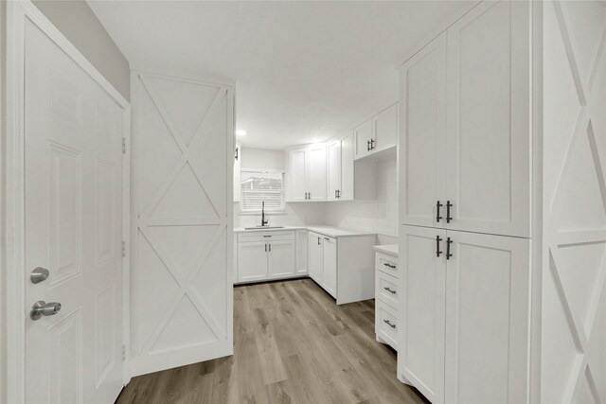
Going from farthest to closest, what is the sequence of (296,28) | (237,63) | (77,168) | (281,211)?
(281,211) → (237,63) → (296,28) → (77,168)

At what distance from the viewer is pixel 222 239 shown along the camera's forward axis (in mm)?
2113

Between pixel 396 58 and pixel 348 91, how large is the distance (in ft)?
1.90

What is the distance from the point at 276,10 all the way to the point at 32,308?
178 centimetres

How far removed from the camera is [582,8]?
1146 mm

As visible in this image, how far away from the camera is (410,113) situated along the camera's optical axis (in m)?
1.72

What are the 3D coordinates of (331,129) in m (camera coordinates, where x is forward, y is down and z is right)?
(3.49, -1.06, 0.42)

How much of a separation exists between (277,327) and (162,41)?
108 inches

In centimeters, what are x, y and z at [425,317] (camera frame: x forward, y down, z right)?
(159, 77, 81)

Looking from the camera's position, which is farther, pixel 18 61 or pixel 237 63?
pixel 237 63

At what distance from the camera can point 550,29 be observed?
104cm

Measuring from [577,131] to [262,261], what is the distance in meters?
3.74

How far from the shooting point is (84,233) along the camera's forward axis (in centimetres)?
128

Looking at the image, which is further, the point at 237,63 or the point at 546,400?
the point at 237,63

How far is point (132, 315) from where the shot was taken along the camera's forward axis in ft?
6.05

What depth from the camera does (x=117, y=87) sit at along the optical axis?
5.46ft

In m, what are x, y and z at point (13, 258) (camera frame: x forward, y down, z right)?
(0.83, 0.20, -1.00)

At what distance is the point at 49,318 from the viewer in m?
1.01

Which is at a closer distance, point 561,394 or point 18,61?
point 18,61

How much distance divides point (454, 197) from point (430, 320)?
811mm

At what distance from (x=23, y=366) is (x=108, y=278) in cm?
75

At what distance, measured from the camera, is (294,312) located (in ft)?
9.76

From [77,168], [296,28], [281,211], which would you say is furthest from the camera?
[281,211]
